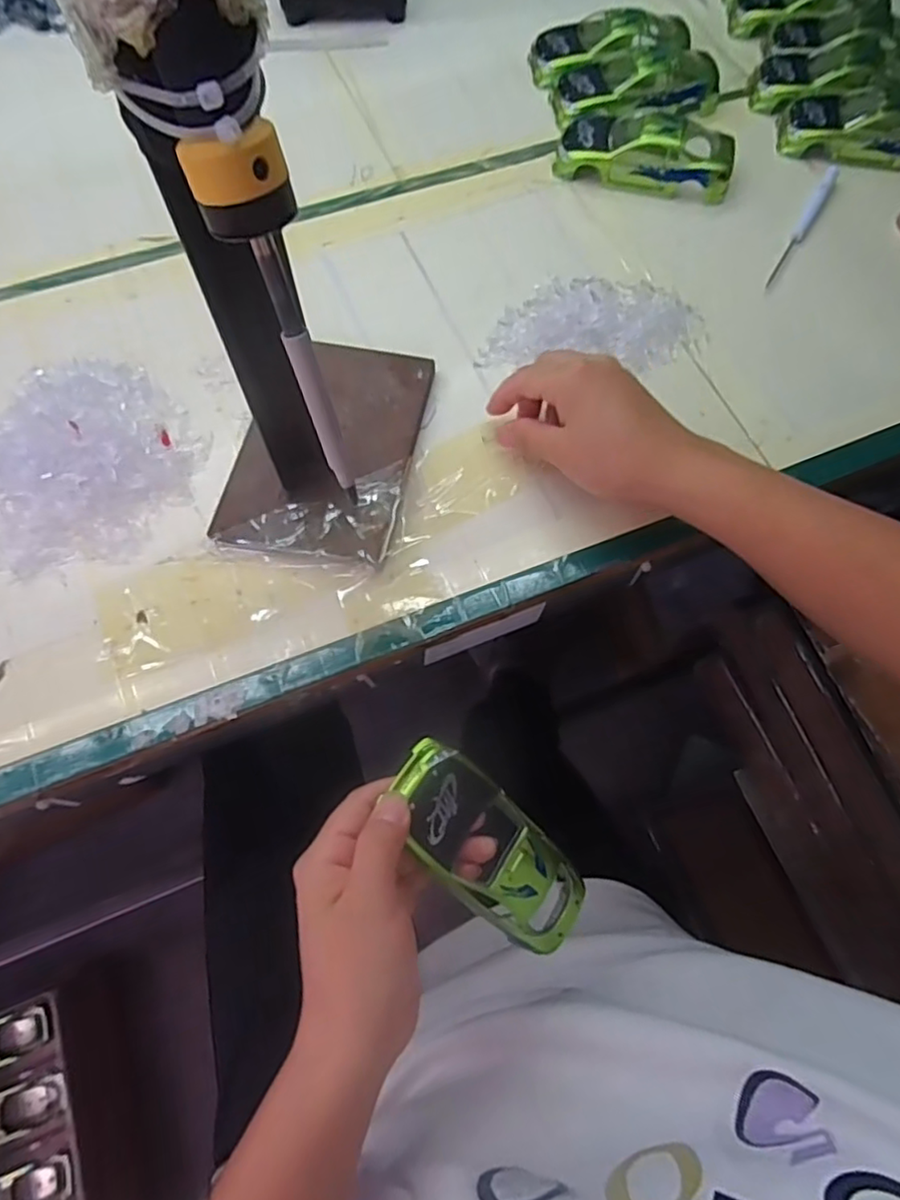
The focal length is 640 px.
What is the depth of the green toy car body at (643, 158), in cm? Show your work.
Edges: (560, 137), (734, 166)
Physical size ≈ 13.1 cm
Size in the image = √((734 − 560)² + (166 − 137)²) = 176 px
Depth = focal length × physical size ÷ size in the image = 640 × 13.1 ÷ 176 = 47.6 cm
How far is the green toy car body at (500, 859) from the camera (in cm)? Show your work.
Edges: (402, 765), (569, 934)
Physical size ≈ 11.8 cm
Size in the image = √((569 − 402)² + (934 − 765)²) = 238 px
Depth = focal length × physical size ÷ size in the image = 640 × 11.8 ÷ 238 = 31.7 cm
